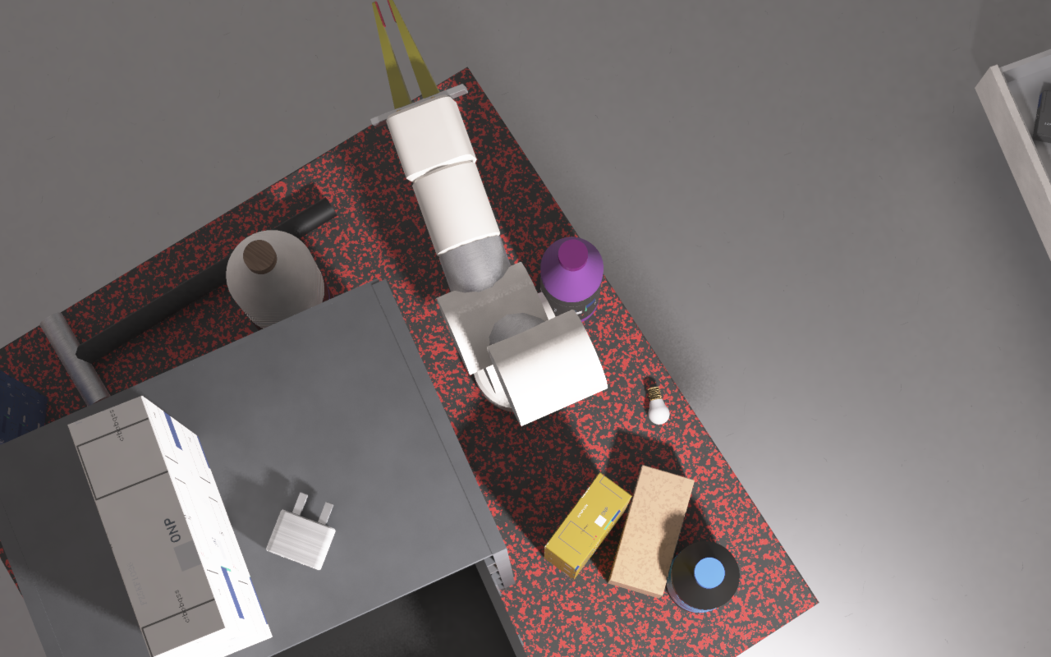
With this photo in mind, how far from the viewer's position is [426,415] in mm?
1493

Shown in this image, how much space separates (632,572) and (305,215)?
53.3 cm

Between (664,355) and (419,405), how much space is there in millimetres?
1350

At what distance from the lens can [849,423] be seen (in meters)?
2.790

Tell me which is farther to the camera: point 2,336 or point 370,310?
point 2,336

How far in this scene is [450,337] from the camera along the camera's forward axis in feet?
6.686

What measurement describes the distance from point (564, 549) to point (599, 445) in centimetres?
21.8

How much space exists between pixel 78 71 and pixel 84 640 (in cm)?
162.4

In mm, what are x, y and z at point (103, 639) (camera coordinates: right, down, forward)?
(-334, 246, 1461)

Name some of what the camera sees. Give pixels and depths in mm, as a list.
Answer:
- bottle (703, 577): 1843 mm
- charger (302, 535): 1461 mm

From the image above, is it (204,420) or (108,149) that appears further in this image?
(108,149)

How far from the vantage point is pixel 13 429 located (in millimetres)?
1908

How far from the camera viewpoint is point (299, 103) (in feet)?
9.488

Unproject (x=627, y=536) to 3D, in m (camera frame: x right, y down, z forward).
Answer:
(0.107, 0.218, 1.930)

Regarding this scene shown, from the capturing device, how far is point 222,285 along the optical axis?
2051 millimetres

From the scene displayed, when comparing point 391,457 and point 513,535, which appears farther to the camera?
point 513,535

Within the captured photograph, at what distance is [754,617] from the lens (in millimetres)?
1977

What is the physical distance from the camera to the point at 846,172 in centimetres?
286.4
